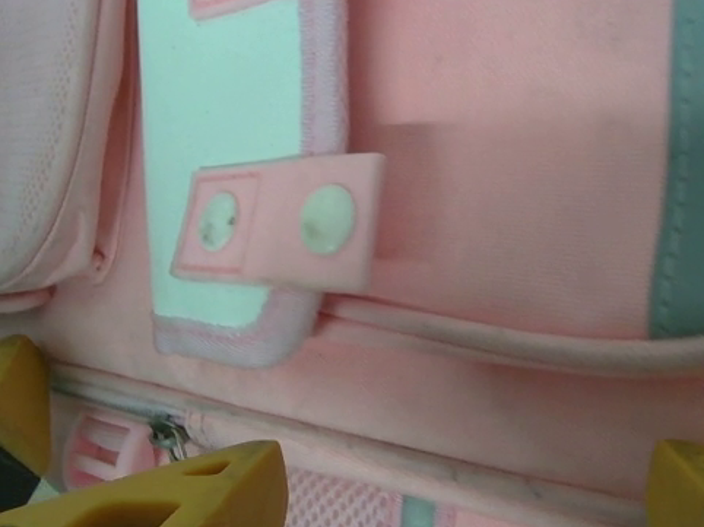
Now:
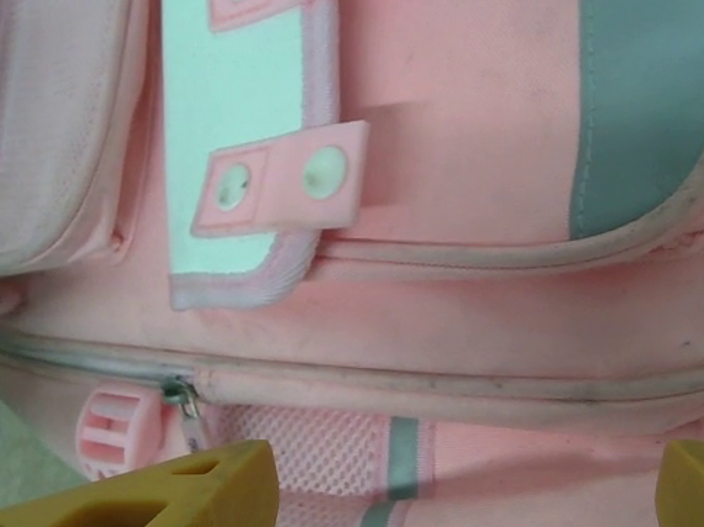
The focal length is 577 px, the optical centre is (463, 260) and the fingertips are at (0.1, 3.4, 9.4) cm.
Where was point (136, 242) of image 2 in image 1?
[119, 262]
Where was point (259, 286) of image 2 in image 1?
[251, 347]
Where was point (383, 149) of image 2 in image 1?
[402, 184]
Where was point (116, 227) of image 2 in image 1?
[96, 244]
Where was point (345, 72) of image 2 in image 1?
[355, 79]
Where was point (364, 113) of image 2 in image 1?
[379, 135]
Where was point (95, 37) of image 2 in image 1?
[62, 20]
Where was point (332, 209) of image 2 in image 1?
[336, 270]
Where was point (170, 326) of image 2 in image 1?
[157, 361]
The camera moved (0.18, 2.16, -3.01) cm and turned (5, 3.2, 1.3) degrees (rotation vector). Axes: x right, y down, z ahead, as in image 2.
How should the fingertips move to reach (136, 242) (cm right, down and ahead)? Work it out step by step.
In image 1: (119, 262)
Lens distortion: small
Without the rotation = (119, 262) rotated by (-5, -3.2, -1.3) degrees = (73, 322)
Shift in y = 322 − 242 = 80 px
Pixels from centre = 322 − 260 = 62 px
Depth = (focal length × move down − pixels from centre × move ahead) / shift = (577 × 2.16 − 62 × (-3.01)) / 80 = (1246.32 − (-186.62)) / 80 = 1432.94 / 80 = 17.9 cm
Right of the camera = (x − centre x) × depth / focal length = (136 − 463) × 17.9 / 577 = -10.1 cm
Down from the camera = (y − centre y) × depth / focal length = (242 − 260) × 17.9 / 577 = -0.6 cm
From the fingertips = (right, down, depth) − fingertips = (-10.1, -0.6, 17.9) − (0.1, 3.4, 9.4) = (-10.2, -4.0, 8.5) cm
Between the fingers? no
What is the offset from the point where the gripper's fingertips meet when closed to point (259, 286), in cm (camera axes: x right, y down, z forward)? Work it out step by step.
In image 1: (251, 347)
Lens distortion: small
Without the rotation = (251, 347) rotated by (-5, -3.2, -1.3) degrees = (212, 407)
Shift in y = 407 − 286 = 121 px
Pixels from centre = 407 − 260 = 147 px
Depth = (focal length × move down − pixels from centre × move ahead) / shift = (577 × 2.16 − 147 × (-3.01)) / 121 = (1246.32 − (-442.47)) / 121 = 1688.79 / 121 = 14.0 cm
Right of the camera = (x − centre x) × depth / focal length = (259 − 463) × 14.0 / 577 = -4.9 cm
Down from the camera = (y − centre y) × depth / focal length = (286 − 260) × 14.0 / 577 = 0.6 cm
From the fingertips = (right, down, depth) − fingertips = (-4.9, 0.6, 14.0) − (0.1, 3.4, 9.4) = (-5.0, -2.8, 4.6) cm
Between the fingers? no
